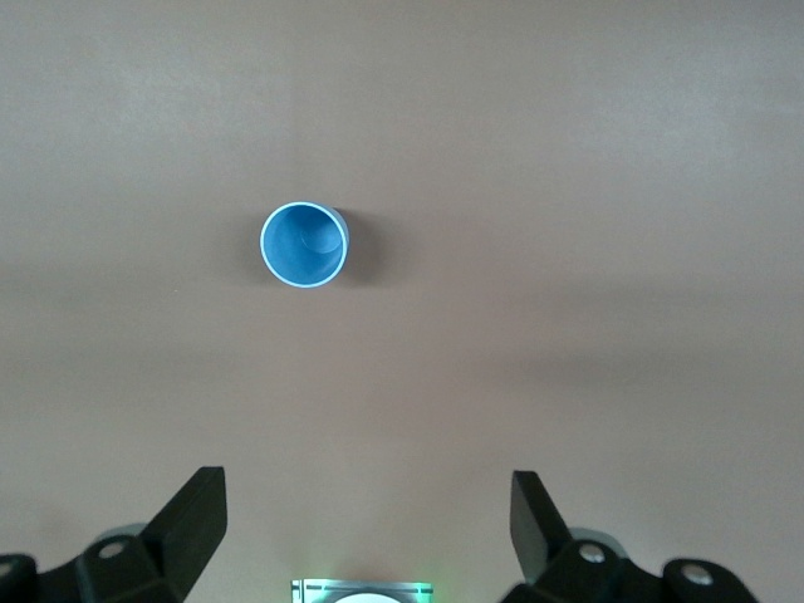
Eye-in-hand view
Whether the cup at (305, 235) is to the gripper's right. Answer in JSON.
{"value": false}
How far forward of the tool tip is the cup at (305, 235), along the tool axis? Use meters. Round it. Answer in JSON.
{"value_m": 0.39}
